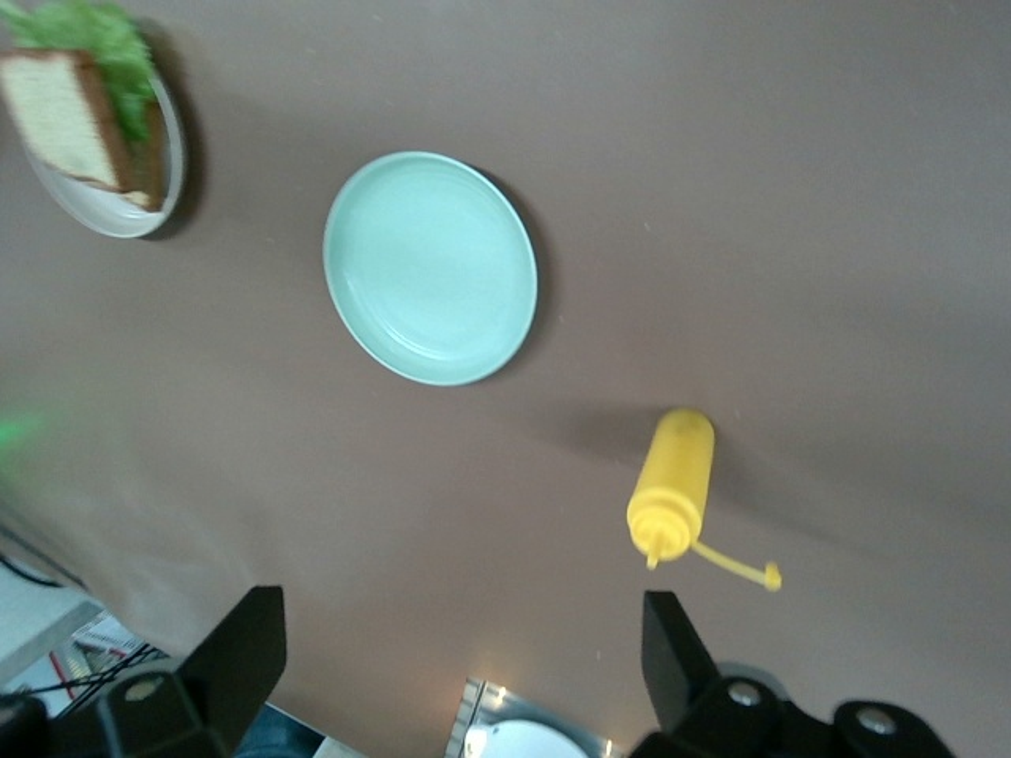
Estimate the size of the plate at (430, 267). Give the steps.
Real span ≈ 19.7 cm
Edge pixels: (430, 153), (430, 384)
Span in pixels = 384 − 153 = 231 px
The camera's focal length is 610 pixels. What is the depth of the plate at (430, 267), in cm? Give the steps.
Distance from the camera = focal length × real span ÷ span in pixels = 610 × 19.7 ÷ 231 = 52.0 cm
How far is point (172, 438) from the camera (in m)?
0.745
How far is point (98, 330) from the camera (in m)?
0.718
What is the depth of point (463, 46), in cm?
46.0
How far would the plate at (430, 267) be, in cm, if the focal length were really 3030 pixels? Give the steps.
Distance from the camera = focal length × real span ÷ span in pixels = 3030 × 19.7 ÷ 231 = 258.4 cm
